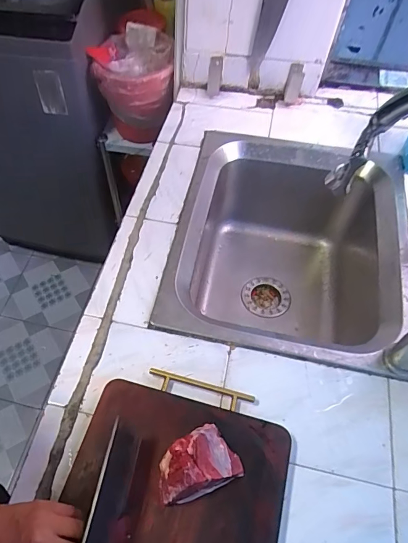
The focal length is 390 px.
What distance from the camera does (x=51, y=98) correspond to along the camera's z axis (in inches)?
38.44

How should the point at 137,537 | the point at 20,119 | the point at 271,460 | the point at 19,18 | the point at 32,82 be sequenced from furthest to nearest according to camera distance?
1. the point at 20,119
2. the point at 32,82
3. the point at 19,18
4. the point at 271,460
5. the point at 137,537

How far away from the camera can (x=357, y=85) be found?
39.04 inches

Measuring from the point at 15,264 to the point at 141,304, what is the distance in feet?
3.524

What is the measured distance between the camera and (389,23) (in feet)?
3.221

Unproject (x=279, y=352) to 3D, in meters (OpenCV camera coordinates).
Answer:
(0.109, 0.123, 0.583)

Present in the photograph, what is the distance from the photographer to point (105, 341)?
0.576 meters

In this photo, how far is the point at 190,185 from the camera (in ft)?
2.544

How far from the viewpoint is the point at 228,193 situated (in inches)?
36.58

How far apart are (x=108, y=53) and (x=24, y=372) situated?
972 millimetres

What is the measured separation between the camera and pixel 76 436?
49.0 centimetres

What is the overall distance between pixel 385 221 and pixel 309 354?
325 millimetres

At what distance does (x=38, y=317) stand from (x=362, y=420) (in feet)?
3.776

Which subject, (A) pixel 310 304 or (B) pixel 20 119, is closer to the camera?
(A) pixel 310 304

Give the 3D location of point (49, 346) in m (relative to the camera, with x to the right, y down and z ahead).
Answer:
(-0.538, 0.262, 1.286)

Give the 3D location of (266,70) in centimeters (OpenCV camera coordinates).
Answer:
(13.1, -43.4, 93.9)

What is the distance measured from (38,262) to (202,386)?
116.6cm

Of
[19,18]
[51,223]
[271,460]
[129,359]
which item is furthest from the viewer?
[51,223]

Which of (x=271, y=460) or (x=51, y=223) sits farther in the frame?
(x=51, y=223)

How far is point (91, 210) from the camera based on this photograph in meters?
1.332

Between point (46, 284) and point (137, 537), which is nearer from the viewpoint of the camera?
point (137, 537)

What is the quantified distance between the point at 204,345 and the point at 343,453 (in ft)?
0.762

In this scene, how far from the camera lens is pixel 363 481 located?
49.0 cm
